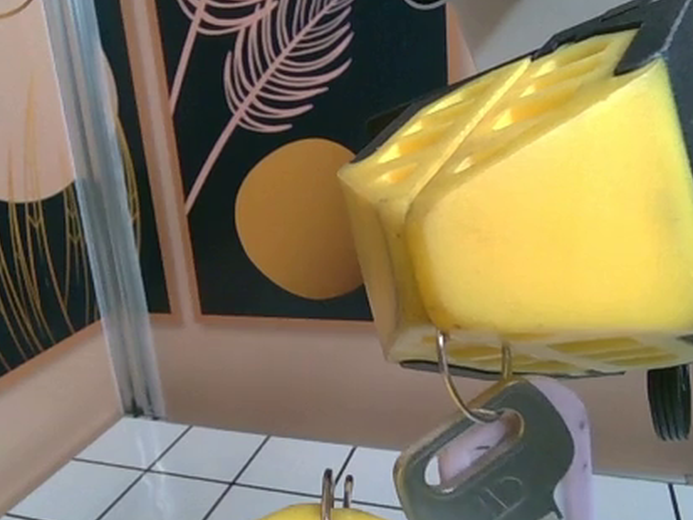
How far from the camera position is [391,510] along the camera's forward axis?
23.21 inches

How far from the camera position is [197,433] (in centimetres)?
74.2

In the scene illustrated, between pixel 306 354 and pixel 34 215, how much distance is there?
0.341 m

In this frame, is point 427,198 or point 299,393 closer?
point 427,198

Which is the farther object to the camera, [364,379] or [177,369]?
[177,369]

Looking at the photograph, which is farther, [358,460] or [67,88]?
[67,88]

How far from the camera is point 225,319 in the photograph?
805 millimetres

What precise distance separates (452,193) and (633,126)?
24 millimetres

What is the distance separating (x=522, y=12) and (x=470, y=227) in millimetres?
96

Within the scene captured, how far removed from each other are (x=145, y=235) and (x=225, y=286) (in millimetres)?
118

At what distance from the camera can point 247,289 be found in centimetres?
78.5

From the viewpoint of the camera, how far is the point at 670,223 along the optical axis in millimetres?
82

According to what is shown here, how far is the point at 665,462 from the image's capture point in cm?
69.0

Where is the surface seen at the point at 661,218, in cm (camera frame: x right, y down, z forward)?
(3.8, -0.5, 8.1)

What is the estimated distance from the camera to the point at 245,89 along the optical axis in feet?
2.351

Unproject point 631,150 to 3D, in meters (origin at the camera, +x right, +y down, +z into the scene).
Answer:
(0.034, -0.013, 0.081)

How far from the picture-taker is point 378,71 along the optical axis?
67.2 cm
